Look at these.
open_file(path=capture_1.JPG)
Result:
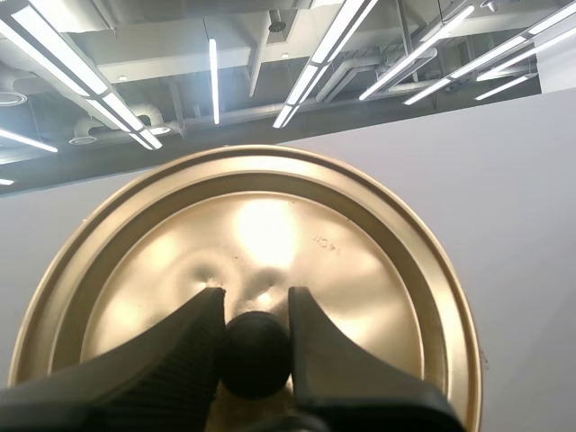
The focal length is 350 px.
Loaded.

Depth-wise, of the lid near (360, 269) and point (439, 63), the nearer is the lid near (360, 269).
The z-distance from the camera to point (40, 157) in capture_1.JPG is 3.85 m.
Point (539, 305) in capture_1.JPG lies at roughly 0.52 m from the camera.
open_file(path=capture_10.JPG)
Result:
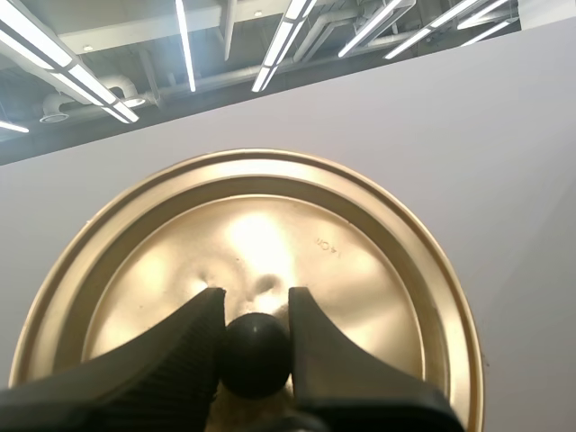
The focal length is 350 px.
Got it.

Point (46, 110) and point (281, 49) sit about 2.49 m from each other.
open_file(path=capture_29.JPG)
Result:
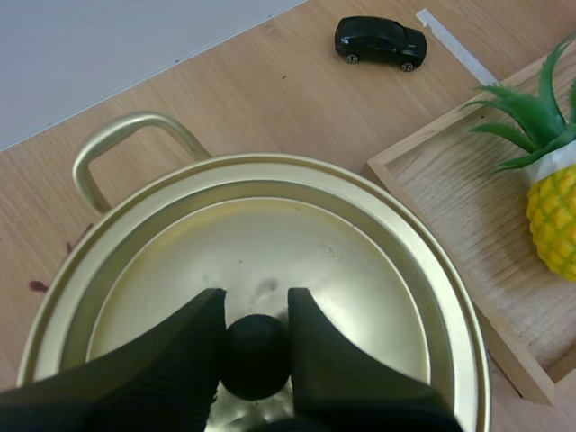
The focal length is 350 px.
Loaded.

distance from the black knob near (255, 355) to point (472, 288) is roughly 0.14 m
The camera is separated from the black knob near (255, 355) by 0.11 m.
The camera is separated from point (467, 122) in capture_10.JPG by 0.51 m.
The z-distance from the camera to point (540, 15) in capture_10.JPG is 3.74 m.
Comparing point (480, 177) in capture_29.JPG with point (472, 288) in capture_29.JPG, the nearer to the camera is point (472, 288) in capture_29.JPG.
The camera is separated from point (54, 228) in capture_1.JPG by 0.40 m.
